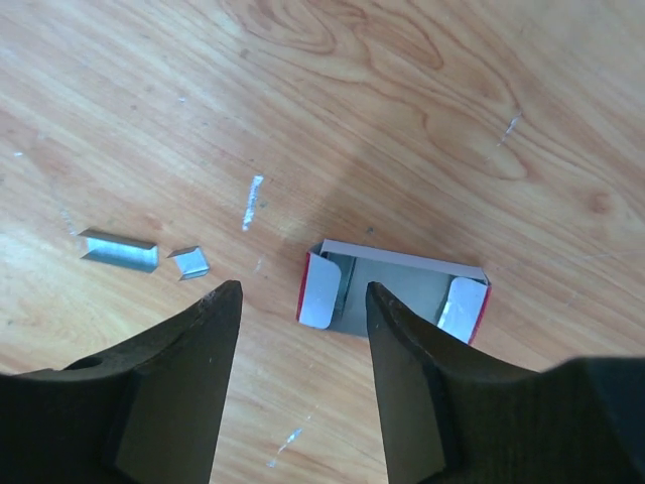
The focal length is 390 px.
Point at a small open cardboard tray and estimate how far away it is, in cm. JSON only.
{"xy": [414, 286], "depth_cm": 16.7}
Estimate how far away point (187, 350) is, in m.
0.090
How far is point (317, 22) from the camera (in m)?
0.133
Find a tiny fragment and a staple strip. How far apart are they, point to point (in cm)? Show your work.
Tiny fragment: at (189, 262), depth: about 18.1 cm
Staple strip: at (121, 250), depth: about 18.3 cm
Gap across the image: about 3.3 cm
Depth gap = 18.3 - 18.1 = 0.2 cm
Distance = sqrt(gap across the image^2 + depth gap^2) = sqrt(3.3^2 + 0.2^2) = 3.3 cm
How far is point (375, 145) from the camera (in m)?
0.149
